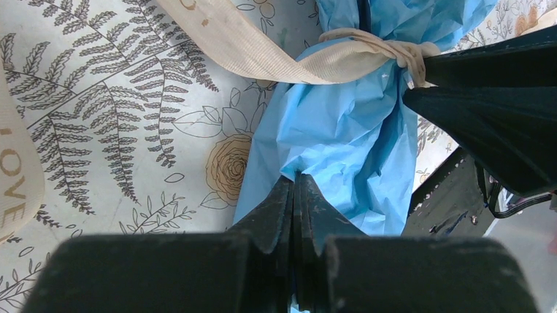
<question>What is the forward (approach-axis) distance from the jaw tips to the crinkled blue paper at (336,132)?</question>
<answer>It's 1.9 cm.</answer>
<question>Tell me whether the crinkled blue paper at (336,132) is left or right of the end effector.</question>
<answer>From what I can see, right.</answer>
